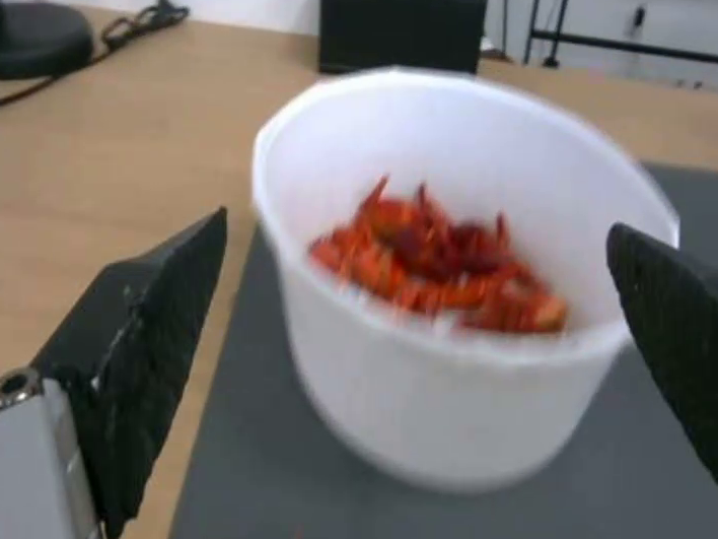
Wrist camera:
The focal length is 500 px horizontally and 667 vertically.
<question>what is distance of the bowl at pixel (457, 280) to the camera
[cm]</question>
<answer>roughly 33.4cm</answer>
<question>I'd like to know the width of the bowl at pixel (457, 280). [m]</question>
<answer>roughly 0.183m</answer>
